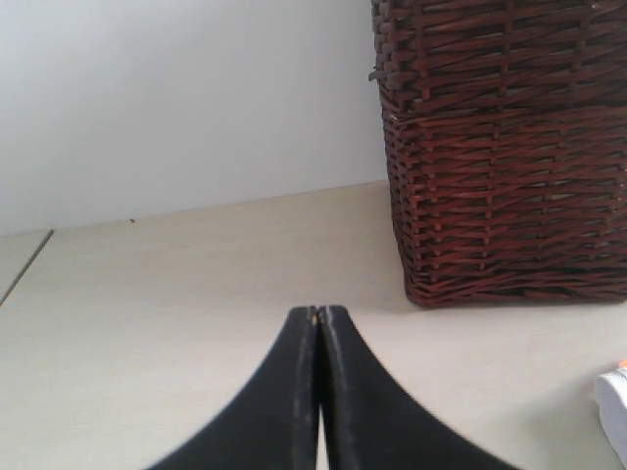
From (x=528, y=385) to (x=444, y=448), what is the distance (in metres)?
0.379

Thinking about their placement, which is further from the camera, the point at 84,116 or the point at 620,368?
the point at 84,116

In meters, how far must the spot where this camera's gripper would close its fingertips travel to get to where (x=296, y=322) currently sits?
0.018

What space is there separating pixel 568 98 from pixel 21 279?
2.100 ft

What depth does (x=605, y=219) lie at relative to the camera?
40.4cm

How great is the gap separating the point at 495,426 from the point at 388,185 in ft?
1.280

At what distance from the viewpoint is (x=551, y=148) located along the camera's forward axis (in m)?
0.368

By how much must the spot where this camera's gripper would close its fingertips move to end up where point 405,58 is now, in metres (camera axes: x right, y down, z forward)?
(0.064, -0.141, 0.221)

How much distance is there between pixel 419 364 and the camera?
421 millimetres

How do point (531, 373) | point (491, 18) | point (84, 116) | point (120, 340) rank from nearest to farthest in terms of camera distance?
point (491, 18) < point (531, 373) < point (120, 340) < point (84, 116)

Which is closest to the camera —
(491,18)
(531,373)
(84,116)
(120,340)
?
(491,18)

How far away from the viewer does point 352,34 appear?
59.7 cm

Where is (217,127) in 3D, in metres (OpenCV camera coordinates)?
(-0.128, -0.115, 0.650)

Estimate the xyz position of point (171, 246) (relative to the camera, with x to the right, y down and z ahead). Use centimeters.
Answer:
(-18.5, 4.4, 64.0)

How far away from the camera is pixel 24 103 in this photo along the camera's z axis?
0.619 m

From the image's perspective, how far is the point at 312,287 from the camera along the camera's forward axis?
529 millimetres

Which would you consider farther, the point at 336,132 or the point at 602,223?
the point at 336,132

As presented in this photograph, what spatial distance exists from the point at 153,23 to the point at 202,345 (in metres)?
0.377

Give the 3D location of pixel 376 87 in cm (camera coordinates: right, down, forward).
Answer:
(8.5, -16.5, 63.5)

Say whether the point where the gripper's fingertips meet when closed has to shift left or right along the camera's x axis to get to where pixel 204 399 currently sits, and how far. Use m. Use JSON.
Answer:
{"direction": "left", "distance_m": 0.095}

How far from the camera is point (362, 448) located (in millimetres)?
61

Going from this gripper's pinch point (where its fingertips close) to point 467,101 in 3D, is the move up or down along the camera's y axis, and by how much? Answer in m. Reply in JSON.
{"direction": "up", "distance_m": 0.112}

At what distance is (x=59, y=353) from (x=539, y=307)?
0.475 meters

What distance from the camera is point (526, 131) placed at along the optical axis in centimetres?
36.0

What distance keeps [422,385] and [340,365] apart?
348mm

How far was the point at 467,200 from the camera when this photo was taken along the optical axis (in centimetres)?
39.9

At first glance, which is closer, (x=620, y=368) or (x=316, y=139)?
(x=620, y=368)
